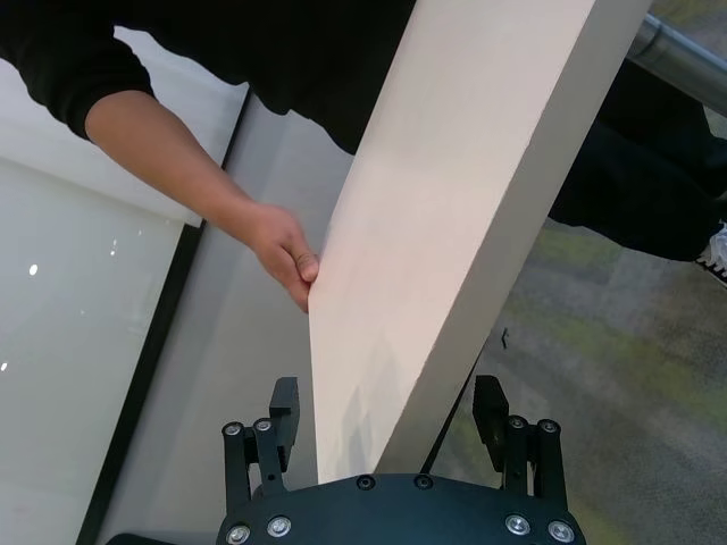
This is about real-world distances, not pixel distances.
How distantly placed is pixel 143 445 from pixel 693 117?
1572 mm

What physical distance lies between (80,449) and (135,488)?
21.1 cm

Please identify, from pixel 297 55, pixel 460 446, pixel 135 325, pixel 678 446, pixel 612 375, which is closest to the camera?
pixel 297 55

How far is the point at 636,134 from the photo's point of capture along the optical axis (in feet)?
2.346

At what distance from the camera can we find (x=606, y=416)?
993 mm

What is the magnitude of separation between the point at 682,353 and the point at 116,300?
139.8 centimetres

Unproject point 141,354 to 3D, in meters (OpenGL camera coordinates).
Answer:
(-0.641, -0.230, -1.312)

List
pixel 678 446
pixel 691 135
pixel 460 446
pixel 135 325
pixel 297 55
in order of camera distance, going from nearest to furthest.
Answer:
1. pixel 297 55
2. pixel 691 135
3. pixel 678 446
4. pixel 135 325
5. pixel 460 446

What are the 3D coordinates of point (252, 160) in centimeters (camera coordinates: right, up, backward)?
(-30.3, 33.5, -127.8)

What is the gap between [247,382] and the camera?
55.29 inches

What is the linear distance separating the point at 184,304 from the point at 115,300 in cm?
18.9

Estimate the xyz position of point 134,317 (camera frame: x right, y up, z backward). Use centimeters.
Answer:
(-65.1, -11.7, -129.1)

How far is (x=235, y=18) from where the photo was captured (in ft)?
1.641

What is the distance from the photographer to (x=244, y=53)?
1.735 ft

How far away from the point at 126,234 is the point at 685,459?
1.401 meters

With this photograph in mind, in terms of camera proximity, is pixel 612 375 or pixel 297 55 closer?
pixel 297 55

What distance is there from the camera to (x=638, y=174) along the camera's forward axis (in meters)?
0.674

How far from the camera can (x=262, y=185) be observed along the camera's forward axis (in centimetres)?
130.0

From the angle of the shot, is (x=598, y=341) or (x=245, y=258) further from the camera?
(x=245, y=258)

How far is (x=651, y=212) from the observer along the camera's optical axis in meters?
0.708

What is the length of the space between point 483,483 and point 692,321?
72.8 centimetres

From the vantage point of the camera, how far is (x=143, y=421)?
135.5 cm

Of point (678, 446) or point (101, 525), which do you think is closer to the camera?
point (678, 446)
